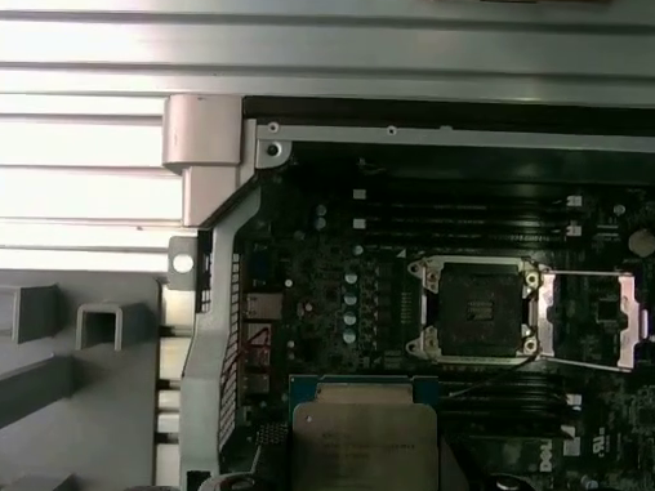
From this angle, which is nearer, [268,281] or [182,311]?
[268,281]

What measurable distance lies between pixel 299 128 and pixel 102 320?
0.227m

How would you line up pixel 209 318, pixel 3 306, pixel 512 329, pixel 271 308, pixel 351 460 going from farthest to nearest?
pixel 3 306
pixel 512 329
pixel 271 308
pixel 209 318
pixel 351 460

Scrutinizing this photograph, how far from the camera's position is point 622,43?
0.389 metres

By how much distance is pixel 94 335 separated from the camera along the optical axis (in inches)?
13.84

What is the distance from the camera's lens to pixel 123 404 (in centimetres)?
37.7

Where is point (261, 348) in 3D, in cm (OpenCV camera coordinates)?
(-4.5, 6.9, 34.5)

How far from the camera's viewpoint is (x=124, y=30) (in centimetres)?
39.3

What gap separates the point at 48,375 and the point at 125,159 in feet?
0.539

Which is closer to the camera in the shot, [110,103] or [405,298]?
[405,298]

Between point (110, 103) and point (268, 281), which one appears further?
point (110, 103)

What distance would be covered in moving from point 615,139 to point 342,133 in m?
0.116

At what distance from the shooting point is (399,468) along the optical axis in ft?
0.484

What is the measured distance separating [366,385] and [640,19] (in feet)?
1.282

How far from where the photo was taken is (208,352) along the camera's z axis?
0.220m

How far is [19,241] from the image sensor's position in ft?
1.276

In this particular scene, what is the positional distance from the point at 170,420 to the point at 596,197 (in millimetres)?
350

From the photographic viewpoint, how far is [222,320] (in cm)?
22.8

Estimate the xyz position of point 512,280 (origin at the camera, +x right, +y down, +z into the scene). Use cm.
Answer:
(13.0, 2.4, 35.7)

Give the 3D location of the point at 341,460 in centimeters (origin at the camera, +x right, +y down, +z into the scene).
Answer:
(0.4, 6.2, 14.8)

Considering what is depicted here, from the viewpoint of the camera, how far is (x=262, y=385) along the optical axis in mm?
346

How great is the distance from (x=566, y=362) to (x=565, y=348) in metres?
0.033

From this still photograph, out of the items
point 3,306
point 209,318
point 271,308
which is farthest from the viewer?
point 3,306
